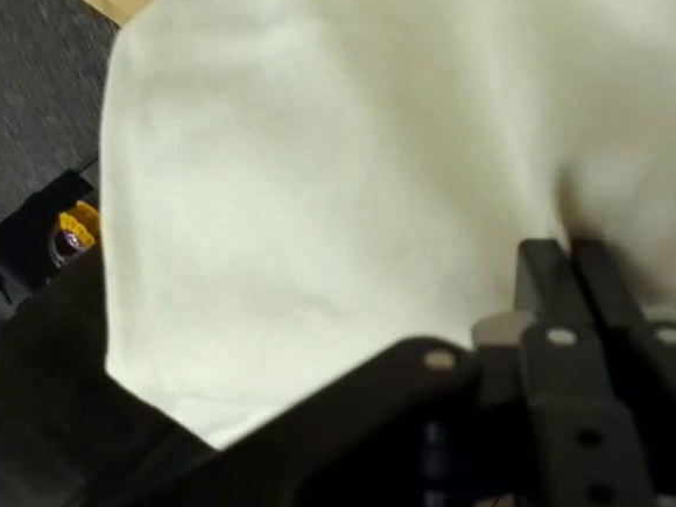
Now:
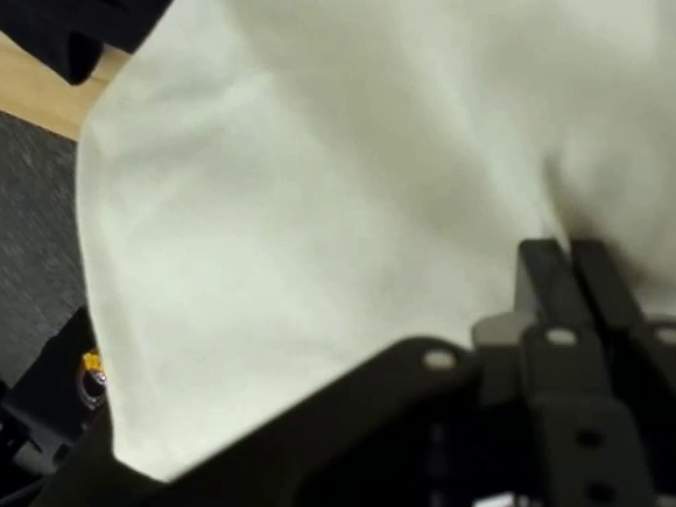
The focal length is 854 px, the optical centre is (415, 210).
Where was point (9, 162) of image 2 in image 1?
[26, 11]
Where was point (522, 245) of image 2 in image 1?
moved
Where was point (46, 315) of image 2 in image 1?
[36, 171]
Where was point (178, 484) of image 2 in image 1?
on the gripper
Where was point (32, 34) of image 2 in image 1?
out of view
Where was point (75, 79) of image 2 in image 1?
out of view
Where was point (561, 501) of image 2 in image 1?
on the gripper
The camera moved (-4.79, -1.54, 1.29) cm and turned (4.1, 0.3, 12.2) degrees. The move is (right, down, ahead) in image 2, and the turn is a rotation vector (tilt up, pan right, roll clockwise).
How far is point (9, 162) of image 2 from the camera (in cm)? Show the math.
Match in image 1: (26, 11)
Lens distortion: small
Without the rotation = (26, 11) rotated by (-4.1, -0.3, -12.2) degrees = (-2, 160)
Parallax in x = -2 - 9 = -11 px
Pixels from centre = -2 - 415 = -417 px
Depth = (focal length × move right - pixels from centre × move ahead) / parallax = (854 × (-4.79) - (-417) × 1.29) / (-11) = (-4090.66 - (-537.93)) / (-11) = -3552.73 / (-11) = 323.0 cm
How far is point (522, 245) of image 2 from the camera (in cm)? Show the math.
Match in image 1: it moved, so can't triangulate
Estimated depth ≈ 16.4 cm
